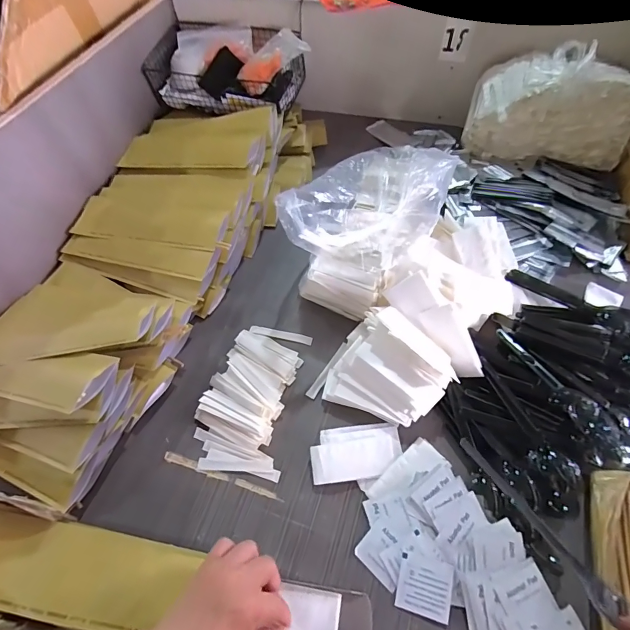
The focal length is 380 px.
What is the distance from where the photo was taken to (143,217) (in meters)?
0.587

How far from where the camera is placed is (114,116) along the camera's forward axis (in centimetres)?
64.9

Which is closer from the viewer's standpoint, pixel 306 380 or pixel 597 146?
pixel 306 380

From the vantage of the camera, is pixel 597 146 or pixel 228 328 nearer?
pixel 228 328

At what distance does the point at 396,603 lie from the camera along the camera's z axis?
37.0cm

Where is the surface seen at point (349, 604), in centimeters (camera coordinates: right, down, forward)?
(3.4, 28.4, 37.1)

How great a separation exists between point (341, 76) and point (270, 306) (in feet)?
1.684

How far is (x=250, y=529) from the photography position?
0.412m

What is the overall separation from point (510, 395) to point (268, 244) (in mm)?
416

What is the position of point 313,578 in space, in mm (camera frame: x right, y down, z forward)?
(-1, 269, 386)

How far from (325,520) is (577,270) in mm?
509

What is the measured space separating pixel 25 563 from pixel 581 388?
25.27 inches

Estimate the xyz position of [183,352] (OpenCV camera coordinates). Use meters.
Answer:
(-0.186, 0.053, 0.534)

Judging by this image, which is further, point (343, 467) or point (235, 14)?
point (235, 14)

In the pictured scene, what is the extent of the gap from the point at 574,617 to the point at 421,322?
316 mm

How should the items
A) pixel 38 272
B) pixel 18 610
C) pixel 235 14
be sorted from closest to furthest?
pixel 18 610 < pixel 38 272 < pixel 235 14

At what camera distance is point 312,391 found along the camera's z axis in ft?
1.616

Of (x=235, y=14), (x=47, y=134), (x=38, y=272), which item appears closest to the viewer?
(x=47, y=134)

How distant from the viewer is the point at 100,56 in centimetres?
58.9

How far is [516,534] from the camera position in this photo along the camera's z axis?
38.1 cm

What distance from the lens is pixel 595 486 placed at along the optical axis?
39.1 cm

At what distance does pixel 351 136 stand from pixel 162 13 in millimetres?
419

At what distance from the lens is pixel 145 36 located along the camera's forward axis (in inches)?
26.67
